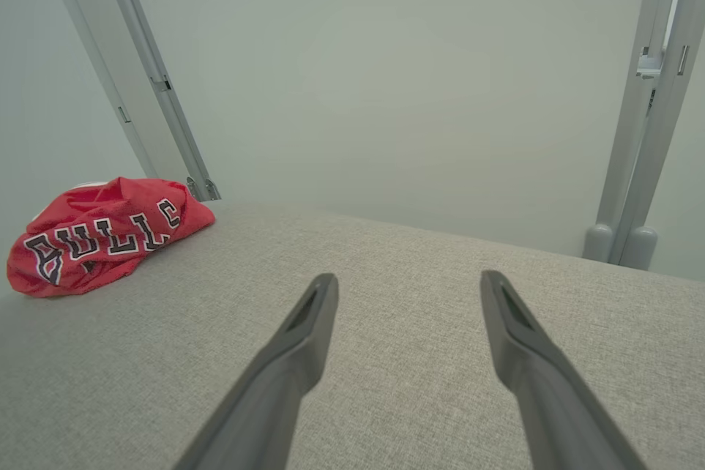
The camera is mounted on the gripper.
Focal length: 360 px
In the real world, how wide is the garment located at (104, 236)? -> Roughly 3.8 inches
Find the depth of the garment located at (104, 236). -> Roughly 13.1 inches
